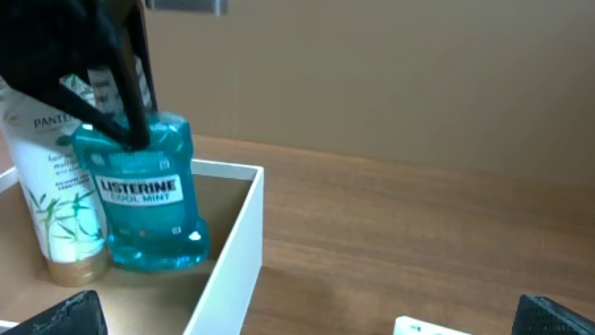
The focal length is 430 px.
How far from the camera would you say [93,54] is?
22.3cm

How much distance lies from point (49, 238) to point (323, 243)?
0.789ft

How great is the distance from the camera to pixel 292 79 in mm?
604

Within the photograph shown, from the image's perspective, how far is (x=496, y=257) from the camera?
429 millimetres

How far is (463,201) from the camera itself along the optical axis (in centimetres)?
53.2

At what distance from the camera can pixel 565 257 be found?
1.425 feet

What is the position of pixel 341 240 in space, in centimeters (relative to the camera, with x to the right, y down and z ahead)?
(4.6, 7.6, 44.4)

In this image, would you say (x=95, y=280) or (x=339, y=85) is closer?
(x=95, y=280)

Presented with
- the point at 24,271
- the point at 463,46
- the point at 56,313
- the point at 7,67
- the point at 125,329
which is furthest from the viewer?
the point at 463,46

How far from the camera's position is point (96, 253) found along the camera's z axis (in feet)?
1.191

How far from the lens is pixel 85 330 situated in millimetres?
89

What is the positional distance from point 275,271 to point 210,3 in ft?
0.824

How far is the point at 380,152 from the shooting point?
0.625 metres

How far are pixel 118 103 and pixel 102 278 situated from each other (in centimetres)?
18.2

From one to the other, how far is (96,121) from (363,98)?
402 millimetres

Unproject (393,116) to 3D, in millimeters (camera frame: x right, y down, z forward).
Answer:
(137, -72, 596)

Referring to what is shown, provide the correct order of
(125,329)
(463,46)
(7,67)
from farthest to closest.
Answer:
1. (463,46)
2. (125,329)
3. (7,67)

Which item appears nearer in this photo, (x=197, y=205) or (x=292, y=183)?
(x=197, y=205)

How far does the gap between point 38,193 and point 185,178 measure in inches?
4.35

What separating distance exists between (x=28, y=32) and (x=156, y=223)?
0.155 meters

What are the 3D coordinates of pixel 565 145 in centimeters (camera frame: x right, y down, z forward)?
(36.7, -3.0, 56.3)

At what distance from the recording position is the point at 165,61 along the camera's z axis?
632mm

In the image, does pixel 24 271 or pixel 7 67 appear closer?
pixel 7 67
